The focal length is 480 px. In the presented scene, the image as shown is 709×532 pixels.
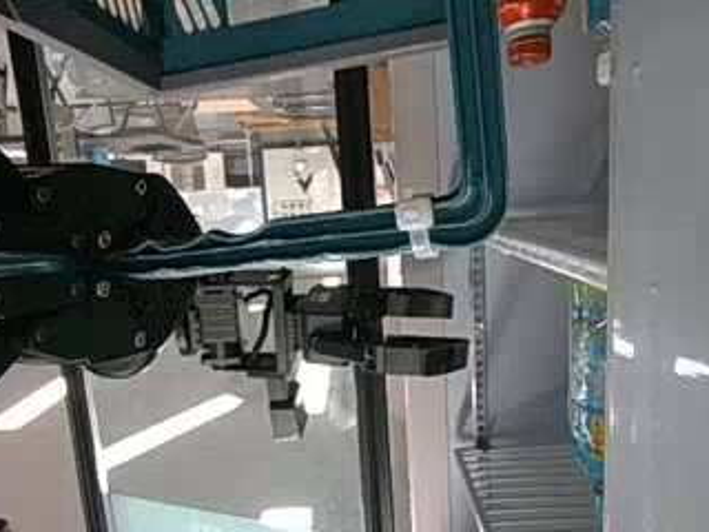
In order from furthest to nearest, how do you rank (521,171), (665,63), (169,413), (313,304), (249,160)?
(169,413), (249,160), (521,171), (313,304), (665,63)

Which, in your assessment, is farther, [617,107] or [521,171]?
[521,171]

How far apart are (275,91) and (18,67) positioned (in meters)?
0.405

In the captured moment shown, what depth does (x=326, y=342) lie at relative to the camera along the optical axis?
0.434 m

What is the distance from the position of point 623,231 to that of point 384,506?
62.6cm

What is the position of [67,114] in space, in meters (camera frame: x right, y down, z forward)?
(-0.427, -0.226, 0.705)

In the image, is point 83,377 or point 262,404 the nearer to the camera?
point 262,404

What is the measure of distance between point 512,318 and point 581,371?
25.1 cm

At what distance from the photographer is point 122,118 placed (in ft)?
2.233

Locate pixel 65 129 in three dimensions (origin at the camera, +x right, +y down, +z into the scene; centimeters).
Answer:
(-43.4, -20.5, 71.2)

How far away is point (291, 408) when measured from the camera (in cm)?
48.4

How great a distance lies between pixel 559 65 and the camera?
536 millimetres

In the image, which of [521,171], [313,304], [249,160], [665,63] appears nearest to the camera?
[665,63]

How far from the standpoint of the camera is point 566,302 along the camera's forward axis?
0.577 meters

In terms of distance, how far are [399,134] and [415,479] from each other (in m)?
0.432

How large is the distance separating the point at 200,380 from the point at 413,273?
364mm

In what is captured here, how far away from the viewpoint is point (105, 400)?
2.523 feet

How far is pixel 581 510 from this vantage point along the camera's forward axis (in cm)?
52.5

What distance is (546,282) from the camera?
22.56 inches

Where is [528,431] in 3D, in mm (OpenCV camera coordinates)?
(218, 207, 602)

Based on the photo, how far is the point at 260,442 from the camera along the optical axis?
69.6 centimetres

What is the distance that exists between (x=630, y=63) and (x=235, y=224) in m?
0.613

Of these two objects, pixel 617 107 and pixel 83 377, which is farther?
pixel 83 377
